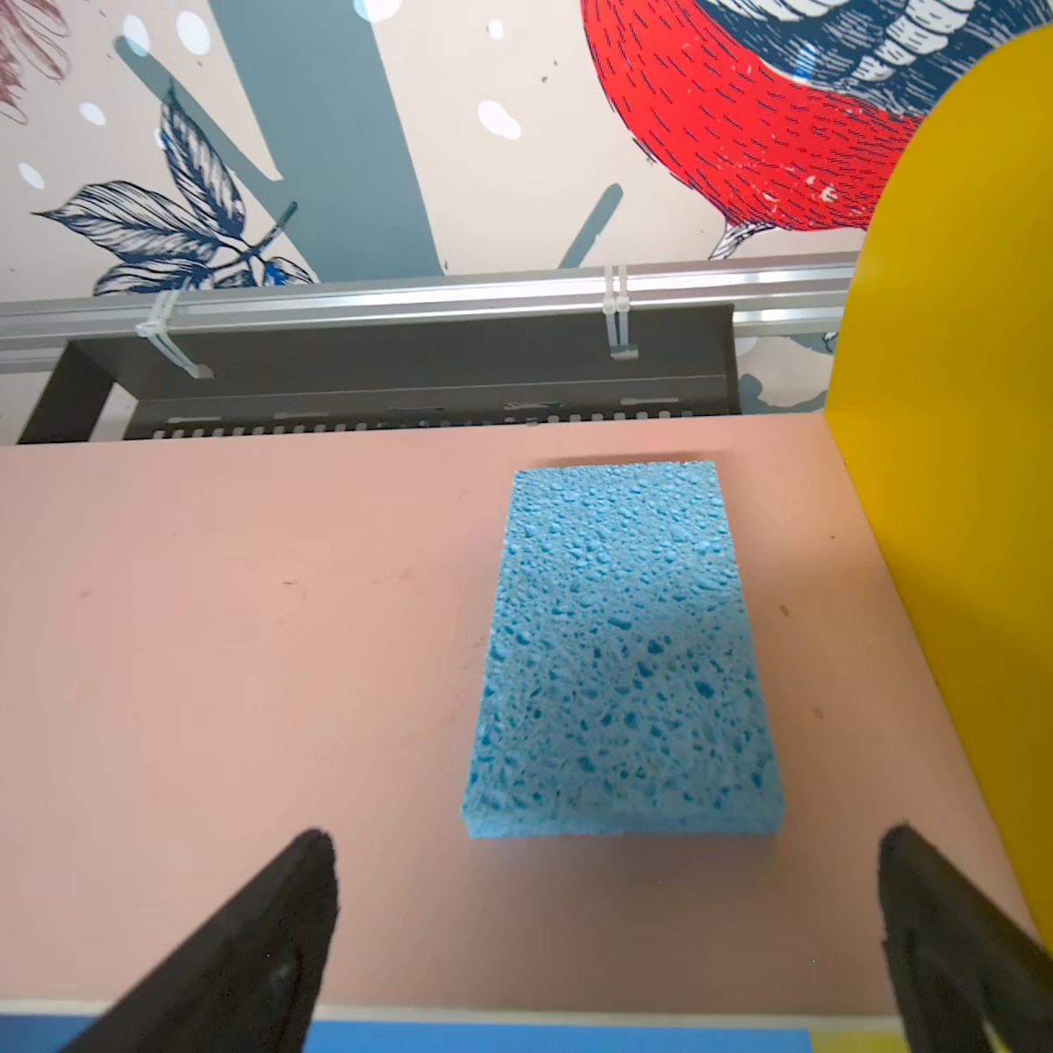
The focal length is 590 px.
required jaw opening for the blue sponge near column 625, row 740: 2.9 inches
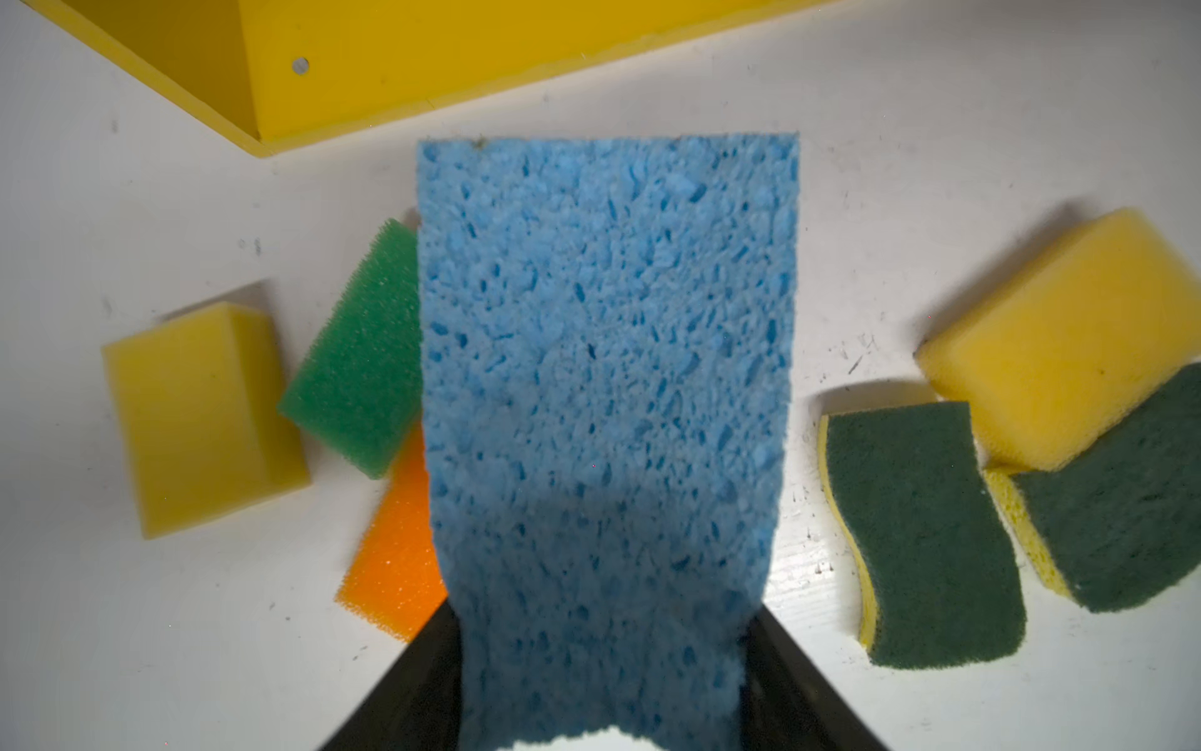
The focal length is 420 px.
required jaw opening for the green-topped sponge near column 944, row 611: 2.6 inches
